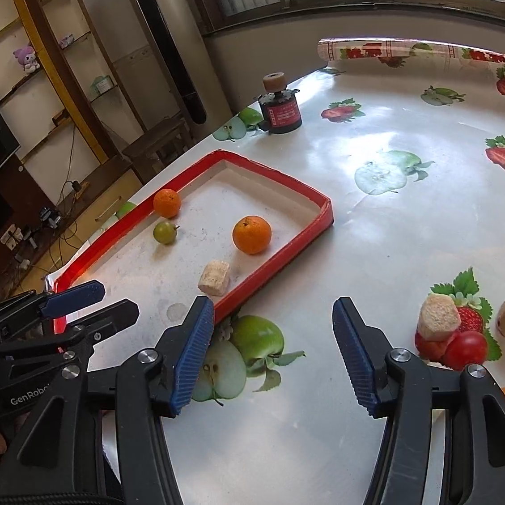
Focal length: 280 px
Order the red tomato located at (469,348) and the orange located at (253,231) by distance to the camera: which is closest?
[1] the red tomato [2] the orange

[1] the red tomato

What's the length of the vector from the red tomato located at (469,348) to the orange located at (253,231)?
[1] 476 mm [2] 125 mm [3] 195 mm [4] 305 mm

[3] 195 mm

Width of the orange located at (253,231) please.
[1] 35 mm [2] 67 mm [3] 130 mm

[1] 35 mm

